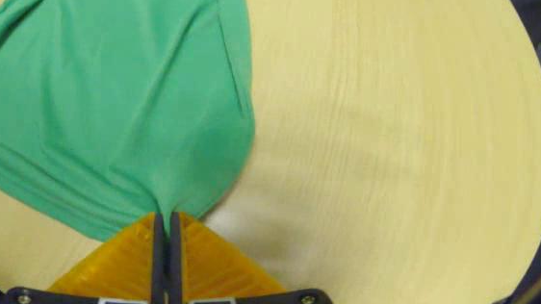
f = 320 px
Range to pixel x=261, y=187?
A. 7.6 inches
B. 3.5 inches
A.
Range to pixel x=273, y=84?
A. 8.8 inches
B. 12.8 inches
A.
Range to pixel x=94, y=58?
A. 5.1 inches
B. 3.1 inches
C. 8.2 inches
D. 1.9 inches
C.
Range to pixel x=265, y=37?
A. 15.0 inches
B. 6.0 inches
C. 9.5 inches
C.
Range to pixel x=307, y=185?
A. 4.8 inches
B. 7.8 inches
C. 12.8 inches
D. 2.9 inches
B.
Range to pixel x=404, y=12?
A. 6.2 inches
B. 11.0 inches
B.
